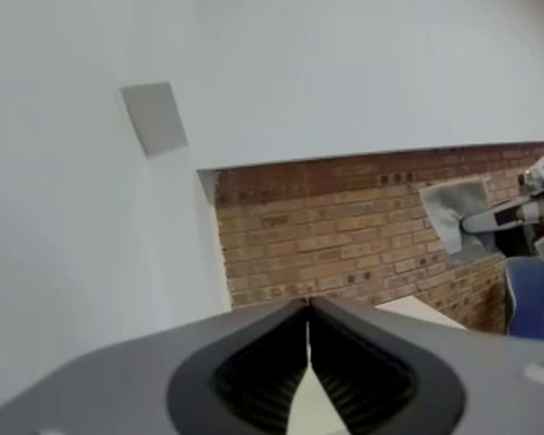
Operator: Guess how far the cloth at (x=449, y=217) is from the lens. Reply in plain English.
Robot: Along the camera's viewing axis, the cloth at (x=449, y=217) is 12.5 inches out.
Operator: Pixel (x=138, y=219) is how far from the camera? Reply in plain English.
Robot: The camera's distance to pixel (x=138, y=219) comes out to 26.6 inches.
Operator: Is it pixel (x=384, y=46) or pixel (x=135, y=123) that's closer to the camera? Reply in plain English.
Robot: Comparing pixel (x=384, y=46) with pixel (x=135, y=123), the nearer to the camera is pixel (x=135, y=123).
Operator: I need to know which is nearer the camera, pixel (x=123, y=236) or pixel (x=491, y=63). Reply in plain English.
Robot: When pixel (x=123, y=236) and pixel (x=491, y=63) are compared by distance to the camera, the closer is pixel (x=123, y=236).
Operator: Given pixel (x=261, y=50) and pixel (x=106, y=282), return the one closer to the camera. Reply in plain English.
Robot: Between pixel (x=106, y=282) and pixel (x=261, y=50), the nearer to the camera turns out to be pixel (x=106, y=282).
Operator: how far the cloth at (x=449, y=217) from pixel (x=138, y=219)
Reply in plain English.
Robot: Measured point to point, the cloth at (x=449, y=217) and pixel (x=138, y=219) are 29.4 inches apart.
